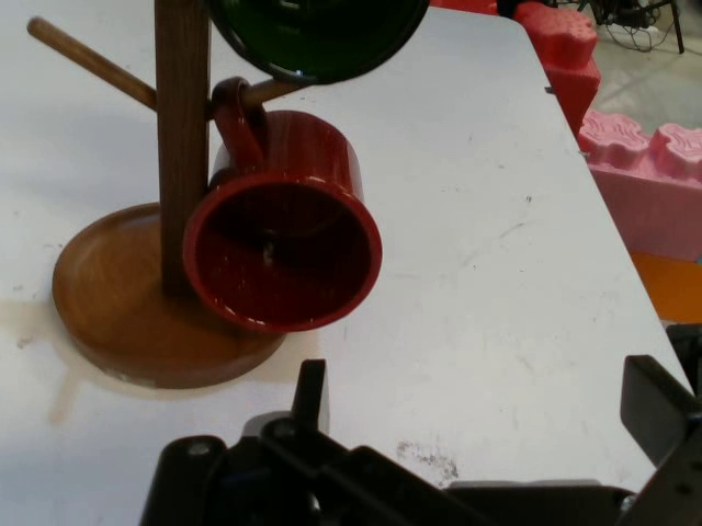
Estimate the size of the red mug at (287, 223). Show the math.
Physical size ≈ 12.2 cm
Edge pixels: (266, 331), (309, 115)
Size in pixels = √((309 − 266)² + (331 − 115)²) = 220 px
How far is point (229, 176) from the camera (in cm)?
31.4
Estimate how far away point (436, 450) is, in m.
0.37
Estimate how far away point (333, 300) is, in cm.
36.3
